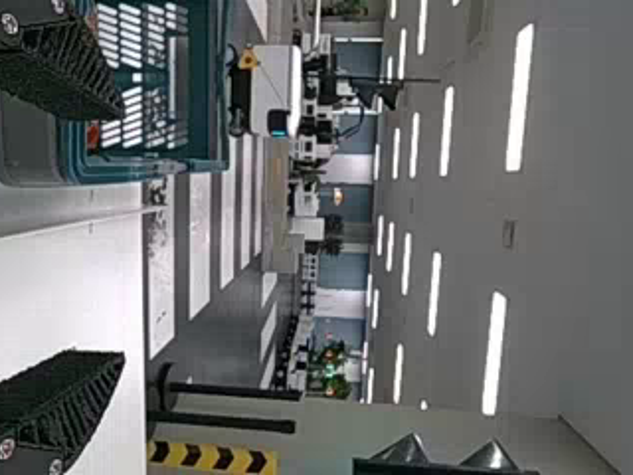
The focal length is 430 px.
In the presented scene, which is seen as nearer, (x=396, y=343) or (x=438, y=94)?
(x=438, y=94)

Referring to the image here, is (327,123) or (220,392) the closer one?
(220,392)

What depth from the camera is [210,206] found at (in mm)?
3653

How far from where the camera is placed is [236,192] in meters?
4.629

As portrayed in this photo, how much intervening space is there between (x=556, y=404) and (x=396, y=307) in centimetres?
623.8

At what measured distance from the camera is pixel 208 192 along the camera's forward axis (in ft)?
11.767

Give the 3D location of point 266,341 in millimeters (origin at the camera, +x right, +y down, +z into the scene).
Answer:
(-915, 1868, 7672)

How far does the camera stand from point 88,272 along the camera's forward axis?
489 millimetres

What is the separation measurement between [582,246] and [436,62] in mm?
5085

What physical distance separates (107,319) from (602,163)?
10.156ft

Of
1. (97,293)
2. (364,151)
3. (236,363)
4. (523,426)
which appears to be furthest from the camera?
(364,151)

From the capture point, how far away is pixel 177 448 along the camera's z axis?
240.6 cm

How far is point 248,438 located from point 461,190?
4.159 metres

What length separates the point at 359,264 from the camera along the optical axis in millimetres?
12420

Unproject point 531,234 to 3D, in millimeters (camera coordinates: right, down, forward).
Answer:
(1772, -25, 3704)

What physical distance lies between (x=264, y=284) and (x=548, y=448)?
485.3cm

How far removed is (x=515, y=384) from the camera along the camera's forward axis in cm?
381.6

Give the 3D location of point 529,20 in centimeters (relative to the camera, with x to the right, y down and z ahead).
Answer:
(186.6, -191.5, 391.0)

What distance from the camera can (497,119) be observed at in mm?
4534

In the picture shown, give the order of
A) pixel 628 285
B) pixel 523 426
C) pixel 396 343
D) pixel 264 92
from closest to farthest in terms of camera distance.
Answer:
pixel 628 285
pixel 523 426
pixel 264 92
pixel 396 343

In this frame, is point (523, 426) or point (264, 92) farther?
point (264, 92)

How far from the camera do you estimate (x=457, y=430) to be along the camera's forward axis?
2860mm

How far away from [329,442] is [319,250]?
32.844 feet
